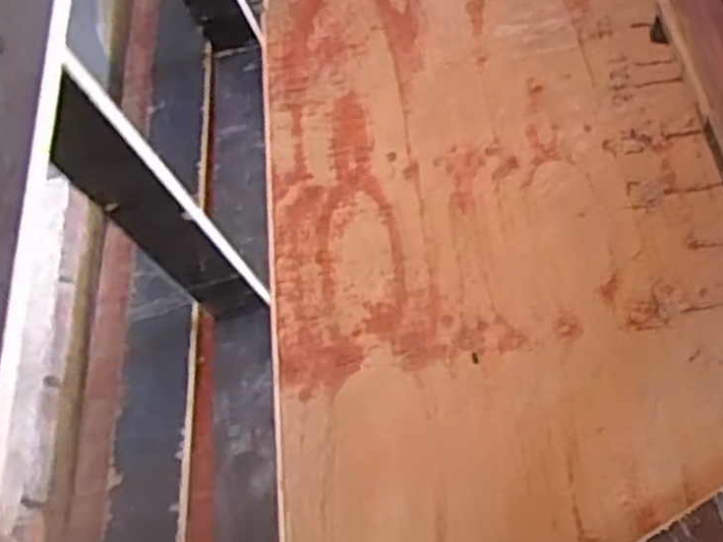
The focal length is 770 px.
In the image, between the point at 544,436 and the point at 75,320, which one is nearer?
the point at 544,436

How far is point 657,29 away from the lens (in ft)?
3.009

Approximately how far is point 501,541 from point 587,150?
444 millimetres

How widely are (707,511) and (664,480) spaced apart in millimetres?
53

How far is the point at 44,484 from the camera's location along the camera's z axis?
80.4cm

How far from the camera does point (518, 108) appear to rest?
2.957ft

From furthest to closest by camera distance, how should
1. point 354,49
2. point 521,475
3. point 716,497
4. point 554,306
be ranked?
point 354,49 > point 554,306 > point 521,475 > point 716,497

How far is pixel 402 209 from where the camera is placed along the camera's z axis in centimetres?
87.1

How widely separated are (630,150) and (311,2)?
1.623ft

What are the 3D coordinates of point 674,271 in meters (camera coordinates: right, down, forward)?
(0.331, 0.001, 0.761)

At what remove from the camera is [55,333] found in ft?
2.889

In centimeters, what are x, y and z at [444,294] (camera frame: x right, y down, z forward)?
(9.3, 2.5, 81.3)

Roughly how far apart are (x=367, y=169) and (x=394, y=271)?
0.474 feet

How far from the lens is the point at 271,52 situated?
1042mm

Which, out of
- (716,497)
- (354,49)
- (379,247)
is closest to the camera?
(716,497)

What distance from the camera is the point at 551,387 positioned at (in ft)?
2.413

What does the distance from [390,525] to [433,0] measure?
67.4cm

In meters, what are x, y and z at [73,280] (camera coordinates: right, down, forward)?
(-0.299, 0.010, 0.920)

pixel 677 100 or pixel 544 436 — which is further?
pixel 677 100

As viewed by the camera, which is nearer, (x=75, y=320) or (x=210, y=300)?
(x=210, y=300)

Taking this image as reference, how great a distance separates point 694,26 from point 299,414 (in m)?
0.617

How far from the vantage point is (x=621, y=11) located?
94.6cm

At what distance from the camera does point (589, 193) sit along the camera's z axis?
32.57 inches
